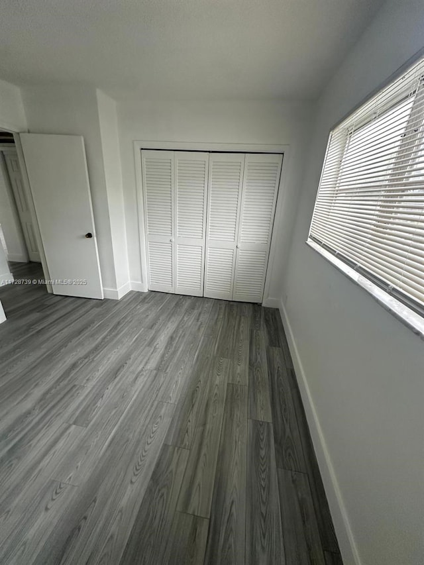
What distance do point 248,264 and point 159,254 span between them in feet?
4.20

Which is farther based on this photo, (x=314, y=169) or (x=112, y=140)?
(x=112, y=140)

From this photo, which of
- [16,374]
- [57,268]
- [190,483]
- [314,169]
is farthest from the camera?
[57,268]

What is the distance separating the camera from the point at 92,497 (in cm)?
102

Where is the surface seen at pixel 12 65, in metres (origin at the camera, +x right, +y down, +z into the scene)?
(-1.81, -1.96, 1.89)

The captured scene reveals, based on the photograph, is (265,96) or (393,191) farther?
(265,96)

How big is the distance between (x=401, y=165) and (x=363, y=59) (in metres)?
1.00

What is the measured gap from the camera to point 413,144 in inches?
32.7

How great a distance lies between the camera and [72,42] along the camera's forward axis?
61.1 inches

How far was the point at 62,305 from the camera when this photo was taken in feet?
9.14

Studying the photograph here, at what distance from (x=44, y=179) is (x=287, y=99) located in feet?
9.56

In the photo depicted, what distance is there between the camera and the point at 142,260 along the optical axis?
3.12 meters

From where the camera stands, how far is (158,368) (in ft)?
6.03

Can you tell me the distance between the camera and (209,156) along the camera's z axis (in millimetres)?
2510

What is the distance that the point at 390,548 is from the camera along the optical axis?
0.66m

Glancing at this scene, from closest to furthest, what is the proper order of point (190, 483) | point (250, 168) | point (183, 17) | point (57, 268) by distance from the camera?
point (190, 483) < point (183, 17) < point (250, 168) < point (57, 268)

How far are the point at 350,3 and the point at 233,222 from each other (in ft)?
5.89

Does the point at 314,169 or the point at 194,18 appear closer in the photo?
the point at 194,18

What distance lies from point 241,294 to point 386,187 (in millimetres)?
2195

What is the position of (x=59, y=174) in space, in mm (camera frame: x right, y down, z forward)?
(-1818, -1286, 2486)

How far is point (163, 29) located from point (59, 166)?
183 centimetres

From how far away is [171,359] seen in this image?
195 centimetres

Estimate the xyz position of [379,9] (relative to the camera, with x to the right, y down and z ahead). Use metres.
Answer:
(0.92, -1.50, 1.15)
